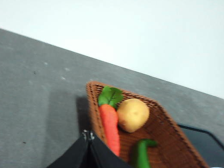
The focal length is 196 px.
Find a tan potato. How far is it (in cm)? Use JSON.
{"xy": [132, 115], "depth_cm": 37.3}
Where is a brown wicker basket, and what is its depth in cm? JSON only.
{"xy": [172, 140], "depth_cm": 38.2}
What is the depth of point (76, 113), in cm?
41.3
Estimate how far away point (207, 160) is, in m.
0.453
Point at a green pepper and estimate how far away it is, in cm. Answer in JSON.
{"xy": [142, 156], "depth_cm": 30.9}
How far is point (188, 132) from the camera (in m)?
0.543
